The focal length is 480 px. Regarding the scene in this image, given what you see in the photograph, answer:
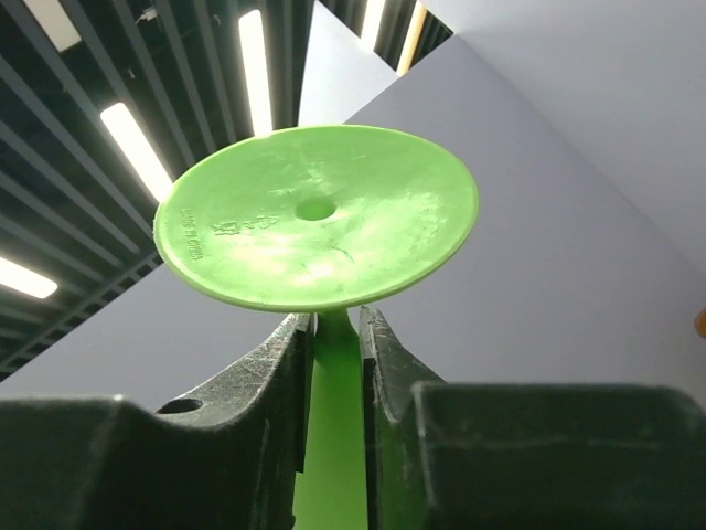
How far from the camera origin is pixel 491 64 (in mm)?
830

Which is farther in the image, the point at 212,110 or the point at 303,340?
the point at 212,110

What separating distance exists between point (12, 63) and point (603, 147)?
198.3 centimetres

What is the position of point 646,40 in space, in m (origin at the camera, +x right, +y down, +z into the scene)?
(0.364, -0.277, 0.581)

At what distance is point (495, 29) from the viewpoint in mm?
767

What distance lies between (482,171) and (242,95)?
241.5 cm

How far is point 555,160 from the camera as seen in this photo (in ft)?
2.602

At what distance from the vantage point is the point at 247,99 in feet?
9.363

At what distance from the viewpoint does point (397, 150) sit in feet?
0.430

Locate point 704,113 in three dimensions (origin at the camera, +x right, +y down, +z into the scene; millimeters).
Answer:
(436, -188, 582)

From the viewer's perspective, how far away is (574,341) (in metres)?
0.726

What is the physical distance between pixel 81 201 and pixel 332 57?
1957 mm

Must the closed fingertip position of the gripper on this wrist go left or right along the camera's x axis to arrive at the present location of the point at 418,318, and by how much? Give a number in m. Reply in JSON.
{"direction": "right", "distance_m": 0.104}

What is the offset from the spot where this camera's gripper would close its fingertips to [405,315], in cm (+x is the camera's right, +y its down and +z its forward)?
(8.4, 5.8, 57.8)

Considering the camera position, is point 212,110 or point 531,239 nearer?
point 531,239

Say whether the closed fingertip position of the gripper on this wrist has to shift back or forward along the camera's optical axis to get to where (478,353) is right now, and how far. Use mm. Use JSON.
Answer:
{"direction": "forward", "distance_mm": 569}

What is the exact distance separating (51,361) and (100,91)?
173.8 centimetres

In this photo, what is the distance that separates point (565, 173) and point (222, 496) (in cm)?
83.8

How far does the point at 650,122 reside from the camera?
2.141 ft

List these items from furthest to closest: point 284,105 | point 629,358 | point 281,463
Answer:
point 284,105 → point 629,358 → point 281,463

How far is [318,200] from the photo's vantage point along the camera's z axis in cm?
12.4

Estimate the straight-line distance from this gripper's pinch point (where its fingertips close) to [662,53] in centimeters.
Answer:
63.7

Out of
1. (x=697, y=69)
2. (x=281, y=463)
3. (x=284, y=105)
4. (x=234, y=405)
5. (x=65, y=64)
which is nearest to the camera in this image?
(x=234, y=405)

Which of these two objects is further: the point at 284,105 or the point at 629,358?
the point at 284,105

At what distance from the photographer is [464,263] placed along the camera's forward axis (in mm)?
748

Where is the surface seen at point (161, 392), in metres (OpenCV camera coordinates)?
(-0.279, 0.186, 0.698)

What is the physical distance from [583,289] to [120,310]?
0.714 metres
